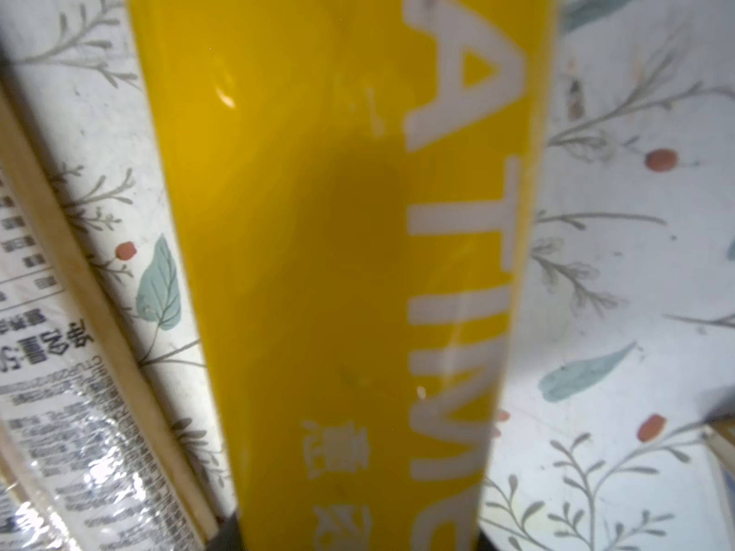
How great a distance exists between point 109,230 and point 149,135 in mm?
36

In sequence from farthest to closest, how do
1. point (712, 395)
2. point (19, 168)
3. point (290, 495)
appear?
point (712, 395), point (19, 168), point (290, 495)

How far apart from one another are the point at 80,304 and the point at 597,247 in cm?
16.1

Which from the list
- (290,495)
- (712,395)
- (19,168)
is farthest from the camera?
(712,395)

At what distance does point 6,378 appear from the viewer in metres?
0.093

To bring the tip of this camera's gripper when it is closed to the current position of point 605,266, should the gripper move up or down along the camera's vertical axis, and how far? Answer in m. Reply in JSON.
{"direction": "up", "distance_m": 0.051}

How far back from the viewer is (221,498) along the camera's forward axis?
0.464ft

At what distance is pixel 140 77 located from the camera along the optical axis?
8.5 centimetres

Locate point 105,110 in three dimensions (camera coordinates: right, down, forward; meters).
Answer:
(-0.079, -0.047, 0.089)

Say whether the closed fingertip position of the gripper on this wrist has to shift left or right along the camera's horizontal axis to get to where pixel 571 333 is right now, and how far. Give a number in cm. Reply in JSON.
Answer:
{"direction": "right", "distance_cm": 7.1}

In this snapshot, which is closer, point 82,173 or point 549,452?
point 82,173

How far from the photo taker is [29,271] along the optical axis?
0.284 ft

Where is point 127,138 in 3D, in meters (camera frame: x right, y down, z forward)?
(-0.074, -0.039, 0.091)

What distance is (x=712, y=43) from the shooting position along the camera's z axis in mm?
77

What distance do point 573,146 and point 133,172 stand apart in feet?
0.427

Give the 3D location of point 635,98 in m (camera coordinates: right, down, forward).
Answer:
(0.068, -0.042, 0.081)

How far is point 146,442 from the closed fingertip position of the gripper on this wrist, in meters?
0.079

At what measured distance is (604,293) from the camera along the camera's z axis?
9.8 cm

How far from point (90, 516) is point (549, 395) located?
170 mm

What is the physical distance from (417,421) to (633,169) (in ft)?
0.281

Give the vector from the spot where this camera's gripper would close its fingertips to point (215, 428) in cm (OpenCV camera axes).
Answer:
(-5.8, 1.1, 3.2)

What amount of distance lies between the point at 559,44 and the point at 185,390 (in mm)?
161

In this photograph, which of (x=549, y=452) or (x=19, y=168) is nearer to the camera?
(x=19, y=168)

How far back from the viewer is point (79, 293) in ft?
0.316

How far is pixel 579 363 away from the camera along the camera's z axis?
106mm

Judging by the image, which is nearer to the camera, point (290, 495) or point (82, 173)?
point (290, 495)

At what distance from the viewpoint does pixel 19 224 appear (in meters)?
0.084
